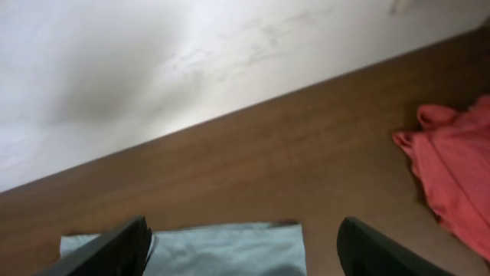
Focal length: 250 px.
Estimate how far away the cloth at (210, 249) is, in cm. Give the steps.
Physical size ≈ 27.3 cm
Opposite edges: (155, 249), (304, 249)
Apparent size = 304 − 155 = 149 px
Distance from the camera = focal length × physical size ÷ apparent size = 250 × 27.3 ÷ 149 = 45.8 cm
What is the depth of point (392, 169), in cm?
42.6
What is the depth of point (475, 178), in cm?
36.6
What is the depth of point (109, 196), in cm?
52.5
